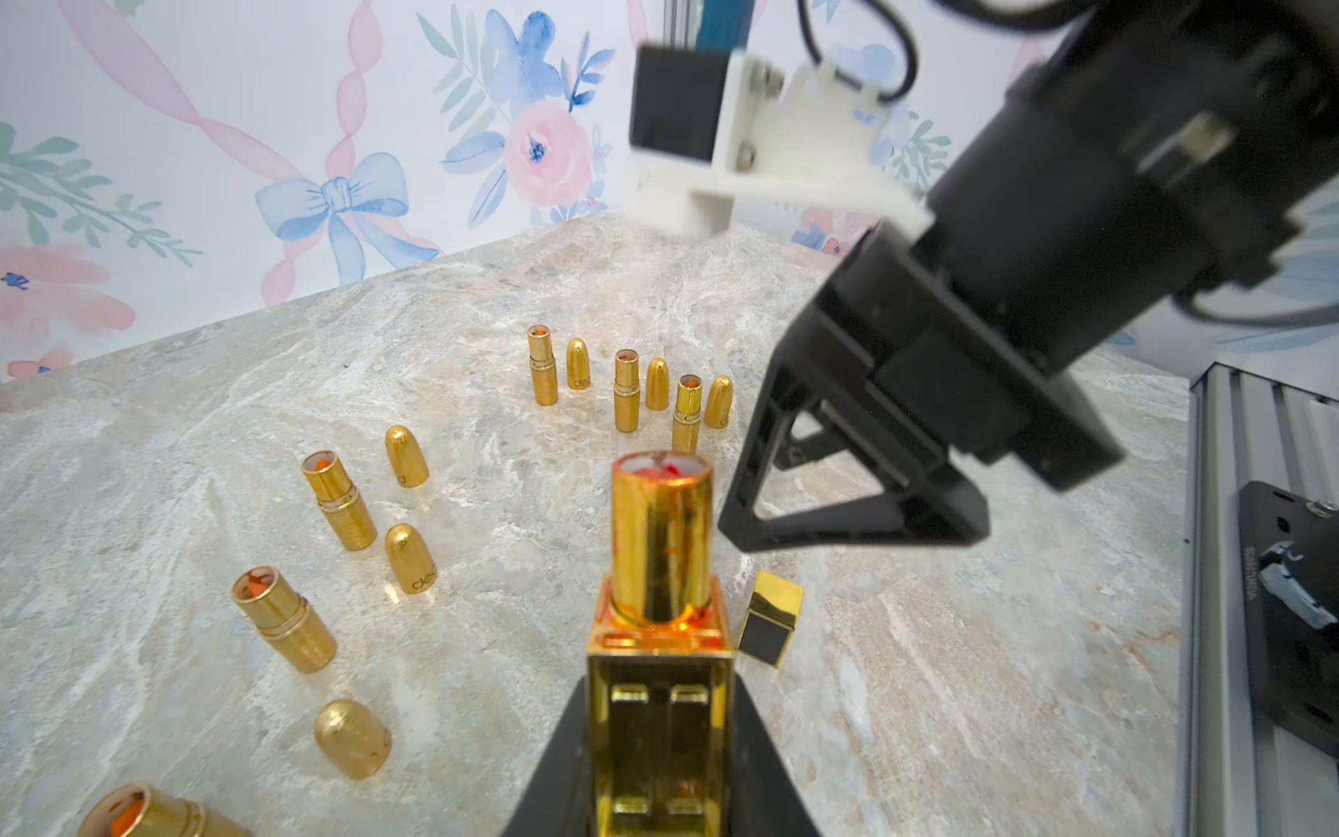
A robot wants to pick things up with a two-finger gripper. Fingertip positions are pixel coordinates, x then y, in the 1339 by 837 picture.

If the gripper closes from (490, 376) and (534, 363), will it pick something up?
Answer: No

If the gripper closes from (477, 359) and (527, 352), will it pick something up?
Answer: No

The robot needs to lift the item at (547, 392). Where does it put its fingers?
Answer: [[519, 371], [569, 365]]

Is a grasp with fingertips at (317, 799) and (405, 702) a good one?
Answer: Yes

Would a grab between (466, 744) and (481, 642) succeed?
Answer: No

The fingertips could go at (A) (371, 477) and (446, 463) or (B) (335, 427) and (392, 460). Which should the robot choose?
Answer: A

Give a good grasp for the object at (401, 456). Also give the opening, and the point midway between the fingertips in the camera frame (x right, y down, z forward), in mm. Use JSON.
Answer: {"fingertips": [[388, 466], [432, 470]], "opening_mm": 30, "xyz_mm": [-166, 28, 312]}

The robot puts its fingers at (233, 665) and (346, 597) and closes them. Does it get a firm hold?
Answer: Yes

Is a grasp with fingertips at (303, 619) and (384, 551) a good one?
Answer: No

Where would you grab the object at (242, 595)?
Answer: [[239, 663], [336, 588]]

